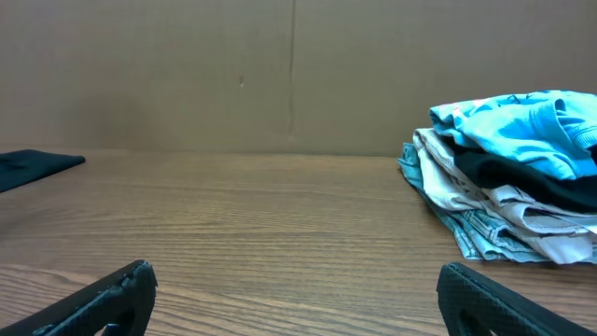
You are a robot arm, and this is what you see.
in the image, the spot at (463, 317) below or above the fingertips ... below
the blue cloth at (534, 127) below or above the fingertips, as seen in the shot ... above
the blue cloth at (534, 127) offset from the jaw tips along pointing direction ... 225 mm
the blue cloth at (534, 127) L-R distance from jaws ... 241 mm to the right
